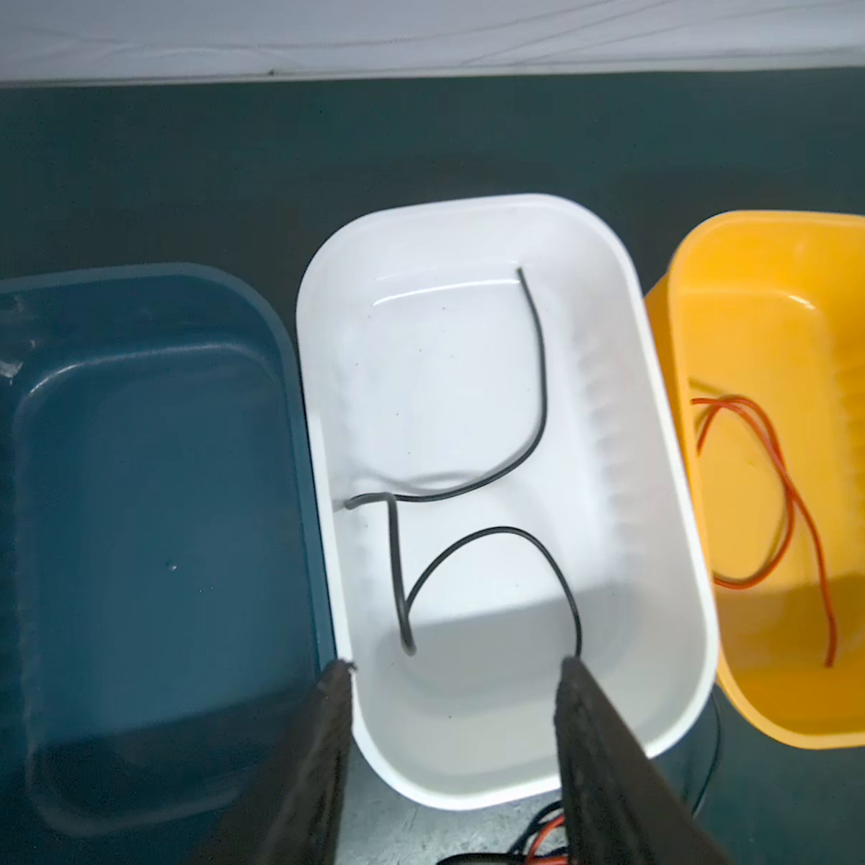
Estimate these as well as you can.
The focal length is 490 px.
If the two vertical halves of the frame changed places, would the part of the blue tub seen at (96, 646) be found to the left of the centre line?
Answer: no
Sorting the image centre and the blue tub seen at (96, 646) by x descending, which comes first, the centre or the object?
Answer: the centre
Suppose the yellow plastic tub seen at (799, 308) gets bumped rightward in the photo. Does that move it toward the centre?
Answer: no
